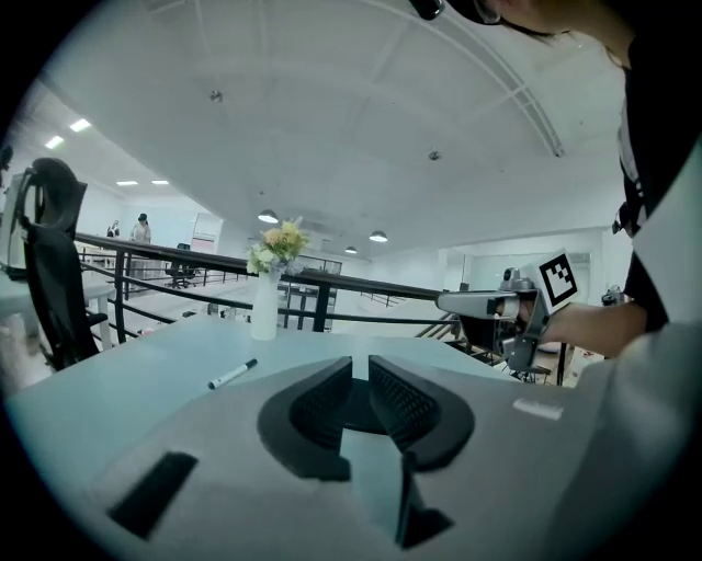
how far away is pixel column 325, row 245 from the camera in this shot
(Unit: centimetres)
675.4 centimetres
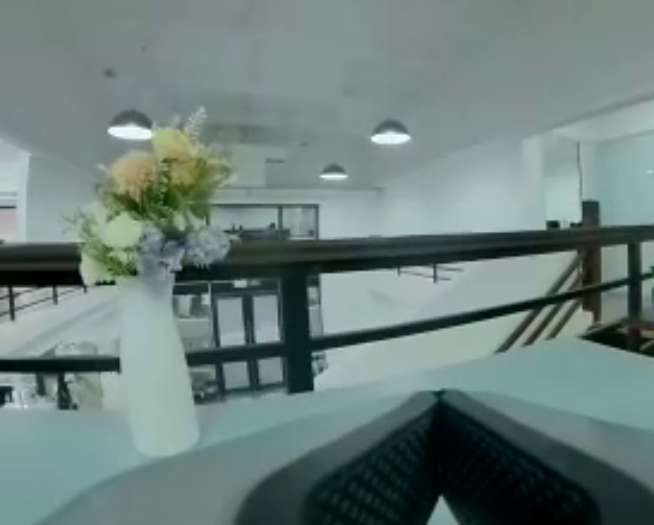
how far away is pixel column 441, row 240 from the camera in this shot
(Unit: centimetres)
91.2 centimetres
